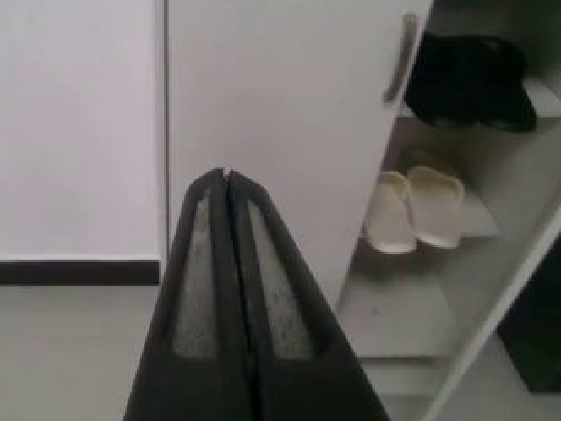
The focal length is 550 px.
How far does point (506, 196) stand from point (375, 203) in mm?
213

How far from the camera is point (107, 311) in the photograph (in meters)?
1.228

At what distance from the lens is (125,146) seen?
3.420 ft

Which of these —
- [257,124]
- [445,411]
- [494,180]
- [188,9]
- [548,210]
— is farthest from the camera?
[445,411]

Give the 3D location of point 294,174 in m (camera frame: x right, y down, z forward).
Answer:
(0.016, -0.047, 0.749)

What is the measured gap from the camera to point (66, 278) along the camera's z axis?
1.246 metres

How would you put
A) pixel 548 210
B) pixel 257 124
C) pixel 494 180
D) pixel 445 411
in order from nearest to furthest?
1. pixel 257 124
2. pixel 548 210
3. pixel 494 180
4. pixel 445 411

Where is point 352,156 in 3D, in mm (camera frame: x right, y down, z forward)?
(89, -70, 744)

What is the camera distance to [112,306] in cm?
124.0

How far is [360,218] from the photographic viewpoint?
2.702 ft

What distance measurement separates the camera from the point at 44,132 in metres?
0.992

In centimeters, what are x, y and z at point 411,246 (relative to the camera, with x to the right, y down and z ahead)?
(20.4, 5.7, 93.7)

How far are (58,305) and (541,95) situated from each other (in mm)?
1025

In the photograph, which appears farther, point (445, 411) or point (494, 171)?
point (445, 411)

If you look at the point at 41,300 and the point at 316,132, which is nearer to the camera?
the point at 316,132

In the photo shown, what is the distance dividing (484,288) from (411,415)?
0.331 metres

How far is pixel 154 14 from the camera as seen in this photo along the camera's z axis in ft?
1.834

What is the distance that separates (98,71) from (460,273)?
2.545ft

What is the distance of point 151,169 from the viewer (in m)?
1.088

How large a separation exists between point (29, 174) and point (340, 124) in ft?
2.205

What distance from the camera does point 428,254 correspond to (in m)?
1.271

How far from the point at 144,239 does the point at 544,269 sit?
82.8cm

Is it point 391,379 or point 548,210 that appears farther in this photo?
point 391,379
